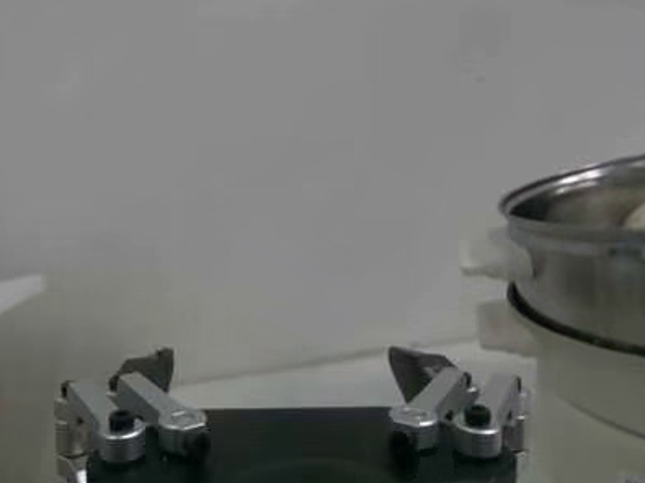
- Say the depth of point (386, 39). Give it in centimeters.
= 66.5
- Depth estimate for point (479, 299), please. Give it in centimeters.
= 72.7
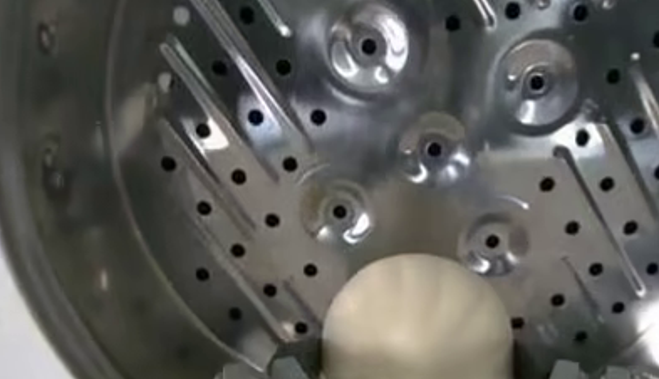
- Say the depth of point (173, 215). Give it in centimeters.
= 26.5
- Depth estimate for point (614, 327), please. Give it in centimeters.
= 25.2
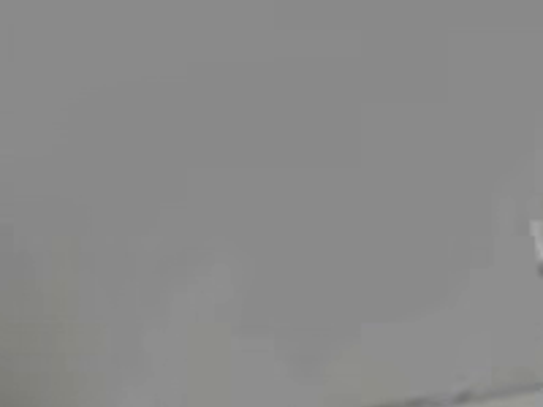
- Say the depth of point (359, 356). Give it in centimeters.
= 73.5
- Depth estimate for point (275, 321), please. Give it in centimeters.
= 73.4
